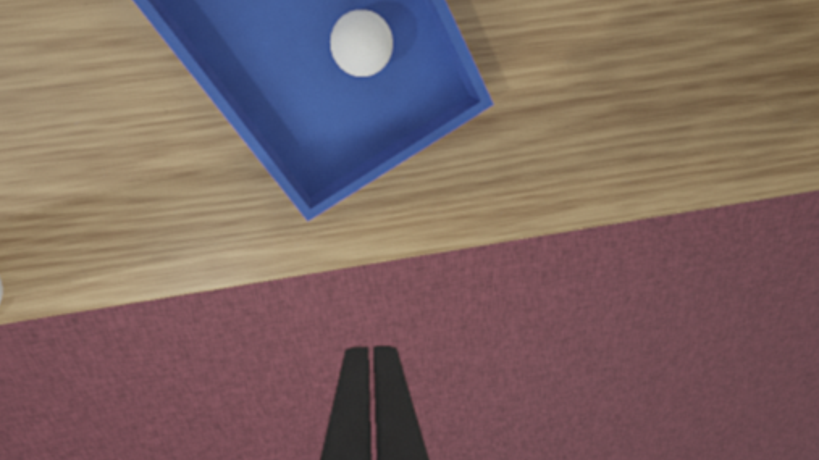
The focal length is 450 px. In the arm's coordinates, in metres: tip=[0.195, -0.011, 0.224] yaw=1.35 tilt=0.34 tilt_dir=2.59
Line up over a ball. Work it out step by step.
Ball: pixel (361, 42)
Spot straight below the gripper: (327, 126)
Gap right in the picture ≈ 0.021 m
Gap up in the picture ≈ 0.060 m
Picture right, in the arm's axes = (cos(yaw), sin(yaw)) = (cos(1.35), sin(1.35)) = (0.219, 0.976)
Picture up, in the arm's axes = (-sin(yaw), cos(yaw)) = (-0.976, 0.219)
Move = gap right * picture right + gap up * picture up = 0.021 * (0.219, 0.976) + 0.060 * (-0.976, 0.219) = (-0.054, 0.034) m
New position = tip + move = (0.195, -0.011) + (-0.054, 0.034) = (0.141, 0.023) m
Length of the move = sqrt((-0.054)^2 + 0.034^2) = 0.064 m
Lined up before moving (within 0.02 m)? 0.064 >= 0.02, so no
